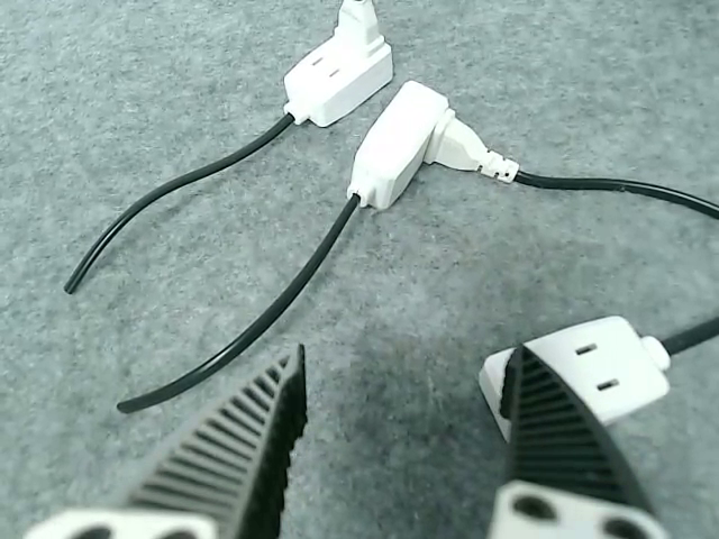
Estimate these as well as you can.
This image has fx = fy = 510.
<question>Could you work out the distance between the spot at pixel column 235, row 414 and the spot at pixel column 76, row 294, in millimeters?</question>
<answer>149 millimeters</answer>
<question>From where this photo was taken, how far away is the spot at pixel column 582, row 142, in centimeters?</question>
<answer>22.4 centimeters</answer>
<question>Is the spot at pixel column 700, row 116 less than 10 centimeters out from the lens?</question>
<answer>nope</answer>
